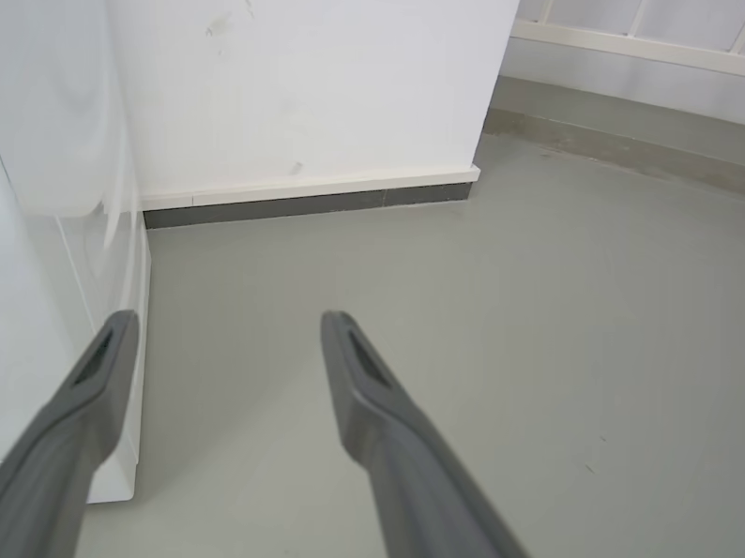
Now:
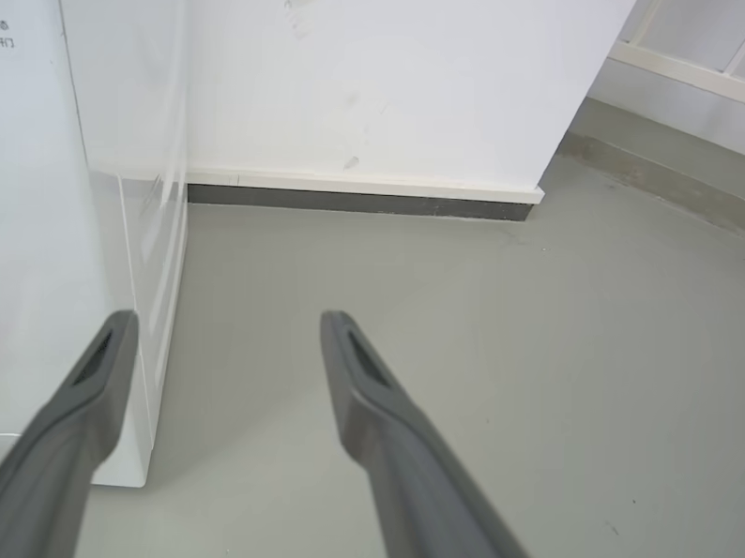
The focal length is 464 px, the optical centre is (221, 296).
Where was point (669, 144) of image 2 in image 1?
[594, 109]
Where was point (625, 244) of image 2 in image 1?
[565, 206]
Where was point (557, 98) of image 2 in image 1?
[473, 81]
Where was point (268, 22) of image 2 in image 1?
[194, 51]
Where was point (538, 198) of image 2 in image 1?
[475, 175]
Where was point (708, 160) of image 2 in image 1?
[633, 117]
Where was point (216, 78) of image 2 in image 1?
[155, 108]
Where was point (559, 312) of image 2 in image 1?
[511, 277]
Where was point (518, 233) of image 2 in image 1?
[465, 211]
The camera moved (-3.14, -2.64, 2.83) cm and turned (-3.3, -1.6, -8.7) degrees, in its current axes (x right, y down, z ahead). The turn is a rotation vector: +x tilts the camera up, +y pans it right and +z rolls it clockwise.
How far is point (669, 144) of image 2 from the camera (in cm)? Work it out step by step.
Same point in image 1: (594, 109)
Lens distortion: too large to triangulate
Depth by eye ~ 109.2 cm
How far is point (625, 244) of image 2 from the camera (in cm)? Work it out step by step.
Same point in image 1: (565, 206)
Lens distortion: too large to triangulate
Depth by eye ~ 89.0 cm
